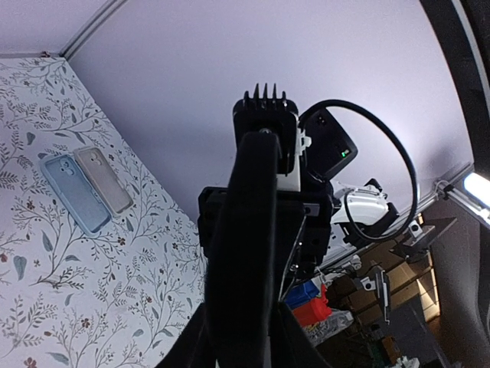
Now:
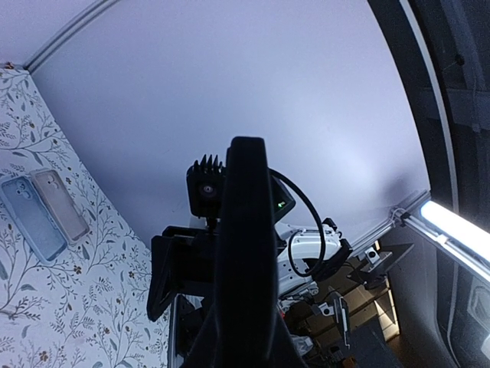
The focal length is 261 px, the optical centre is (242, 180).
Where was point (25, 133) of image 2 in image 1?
[66, 115]
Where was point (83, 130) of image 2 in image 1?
[124, 109]
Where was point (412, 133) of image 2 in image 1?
[454, 102]
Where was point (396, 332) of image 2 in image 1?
[437, 313]
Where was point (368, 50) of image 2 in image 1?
[404, 17]
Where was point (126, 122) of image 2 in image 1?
[166, 98]
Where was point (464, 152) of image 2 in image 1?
out of view
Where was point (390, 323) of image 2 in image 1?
[431, 304]
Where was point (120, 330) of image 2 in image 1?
[162, 299]
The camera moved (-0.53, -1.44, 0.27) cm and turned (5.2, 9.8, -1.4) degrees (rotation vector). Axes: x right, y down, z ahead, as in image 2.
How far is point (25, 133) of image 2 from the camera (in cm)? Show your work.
Match in image 1: (66, 115)
Lens distortion: too large to triangulate
Depth by eye ≈ 39.5 cm
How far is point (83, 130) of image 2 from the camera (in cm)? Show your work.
Match in image 1: (124, 109)
Lens distortion: too large to triangulate
Depth by eye ≈ 58.7 cm
